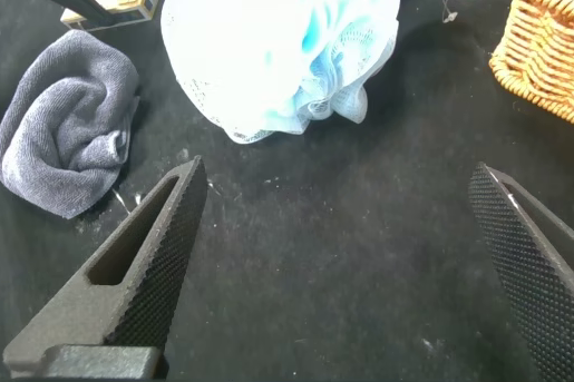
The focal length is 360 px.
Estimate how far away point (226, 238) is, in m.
0.225
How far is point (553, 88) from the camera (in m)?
0.190
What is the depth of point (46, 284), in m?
0.252
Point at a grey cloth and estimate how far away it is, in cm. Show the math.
Position in the image: (64, 130)
Opposite edges: (32, 201), (109, 47)
Apparent size = sqrt((109 - 32)^2 + (201 - 47)^2) = 172 px
Actual size ≈ 12.4 cm
Distance from the camera = focal length * actual size / apparent size = 360 * 12.4 / 172 = 26.0 cm
